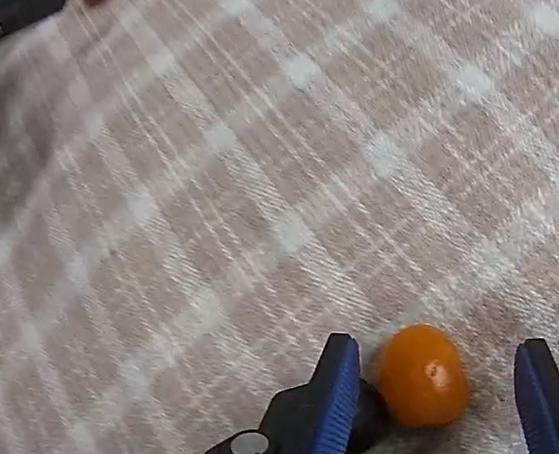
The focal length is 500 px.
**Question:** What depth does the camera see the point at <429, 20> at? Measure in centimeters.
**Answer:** 16.7 cm

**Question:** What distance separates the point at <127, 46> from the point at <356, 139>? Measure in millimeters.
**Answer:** 127 mm

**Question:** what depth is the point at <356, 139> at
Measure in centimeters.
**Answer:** 16.5 cm

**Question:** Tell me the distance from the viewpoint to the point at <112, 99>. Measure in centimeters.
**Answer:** 21.3 cm

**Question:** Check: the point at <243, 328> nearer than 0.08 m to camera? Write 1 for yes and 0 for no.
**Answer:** 0

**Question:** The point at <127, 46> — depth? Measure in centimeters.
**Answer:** 22.1 cm

